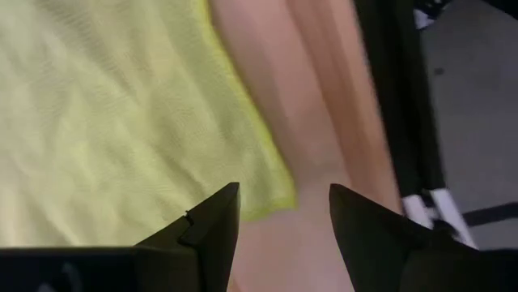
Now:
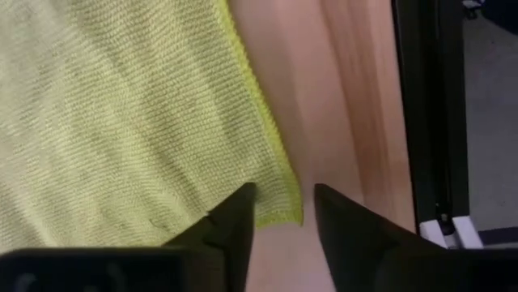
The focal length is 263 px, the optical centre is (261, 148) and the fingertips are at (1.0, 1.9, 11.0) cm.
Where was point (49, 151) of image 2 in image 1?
[71, 165]
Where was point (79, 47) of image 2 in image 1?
[89, 73]
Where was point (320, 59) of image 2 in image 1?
[297, 61]
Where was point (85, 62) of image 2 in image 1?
[95, 85]
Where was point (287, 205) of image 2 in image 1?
[282, 194]
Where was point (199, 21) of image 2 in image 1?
[188, 41]
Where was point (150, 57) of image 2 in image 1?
[150, 76]
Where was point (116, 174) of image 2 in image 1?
[130, 180]
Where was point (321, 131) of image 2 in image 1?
[306, 126]
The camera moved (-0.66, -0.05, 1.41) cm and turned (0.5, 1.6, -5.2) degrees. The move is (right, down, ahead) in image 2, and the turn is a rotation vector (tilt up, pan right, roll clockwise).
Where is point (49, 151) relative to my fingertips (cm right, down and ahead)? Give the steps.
Same point in image 1: (71, 165)
Lens distortion: small
With the camera's turn undone = (71, 165) rotated by (-0.5, -1.6, 5.2) degrees = (59, 150)
Parallax in x = 59 - 49 = 10 px
Pixels from centre = 59 - 261 = -202 px
Depth = (focal length × move right - pixels from centre × move ahead) / parallax = (263 × (-0.66) - (-202) × 1.41) / 10 = (-173.58 - (-284.82)) / 10 = 111.24 / 10 = 11.1 cm
Right of the camera ≈ -9.1 cm
Down from the camera ≈ 0.1 cm
Offset = (right, down, depth) - fingertips = (-9.1, 0.1, 11.1) - (1.0, 1.9, 11.0) = (-10.1, -1.8, 0.1) cm
Would the fingertips close on that exact spot? no
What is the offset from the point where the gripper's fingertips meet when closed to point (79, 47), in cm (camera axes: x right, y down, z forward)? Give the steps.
Same point in image 1: (89, 73)
Lens distortion: small
With the camera's turn undone = (89, 73) rotated by (-0.5, -1.6, 5.2) degrees = (86, 58)
Parallax in y = 58 - 47 = 11 px
Pixels from centre = 58 - 148 = -90 px
Depth = (focal length × move down - pixels from centre × move ahead) / parallax = (263 × (-0.05) - (-90) × 1.41) / 11 = (-13.15 - (-126.9)) / 11 = 113.75 / 11 = 10.3 cm
Right of the camera = (x - centre x) × depth / focal length = (79 - 261) × 10.3 / 263 = -7.1 cm
Down from the camera = (y - centre y) × depth / focal length = (47 - 148) × 10.3 / 263 = -4.0 cm
Offset = (right, down, depth) - fingertips = (-7.1, -4.0, 10.3) - (1.0, 1.9, 11.0) = (-8.1, -5.9, -0.7) cm
Would the fingertips close on that exact spot? no
